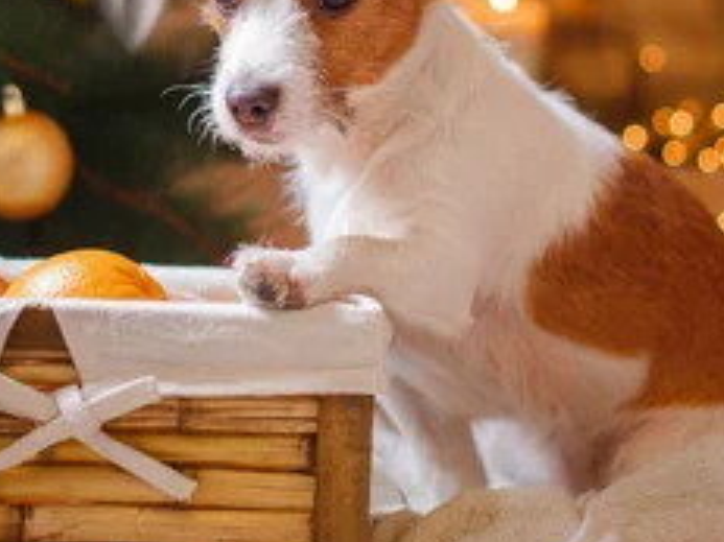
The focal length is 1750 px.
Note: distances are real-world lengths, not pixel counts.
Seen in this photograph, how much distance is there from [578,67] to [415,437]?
1.64 m

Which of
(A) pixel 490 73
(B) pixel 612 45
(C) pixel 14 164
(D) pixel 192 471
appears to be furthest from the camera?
(B) pixel 612 45

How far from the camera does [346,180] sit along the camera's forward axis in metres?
2.02

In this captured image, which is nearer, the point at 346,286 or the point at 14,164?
the point at 346,286

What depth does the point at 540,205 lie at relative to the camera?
2048 mm

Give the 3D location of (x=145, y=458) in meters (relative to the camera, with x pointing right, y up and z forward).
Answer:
(-0.21, -0.18, 1.69)

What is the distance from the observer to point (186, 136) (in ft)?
8.59

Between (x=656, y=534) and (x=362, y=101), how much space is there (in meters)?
0.57

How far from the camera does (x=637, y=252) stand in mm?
2096

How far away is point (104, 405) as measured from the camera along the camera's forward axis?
1.67 metres

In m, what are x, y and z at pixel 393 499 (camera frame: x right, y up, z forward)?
(0.04, -0.29, 2.29)

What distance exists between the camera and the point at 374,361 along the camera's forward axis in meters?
1.69

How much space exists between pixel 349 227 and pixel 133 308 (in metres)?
0.37

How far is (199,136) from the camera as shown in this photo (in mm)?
2626

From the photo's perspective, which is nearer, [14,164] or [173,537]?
[173,537]

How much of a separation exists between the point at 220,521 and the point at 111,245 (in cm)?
95

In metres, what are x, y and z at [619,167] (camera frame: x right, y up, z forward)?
(0.31, 0.13, 2.15)

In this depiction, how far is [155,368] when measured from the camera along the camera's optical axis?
65.8 inches

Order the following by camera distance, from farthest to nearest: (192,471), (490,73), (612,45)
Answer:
(612,45)
(490,73)
(192,471)

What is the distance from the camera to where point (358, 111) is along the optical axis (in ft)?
6.42

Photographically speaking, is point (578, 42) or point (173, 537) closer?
point (173, 537)

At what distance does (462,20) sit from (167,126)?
694 millimetres

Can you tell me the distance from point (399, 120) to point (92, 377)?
0.51 metres
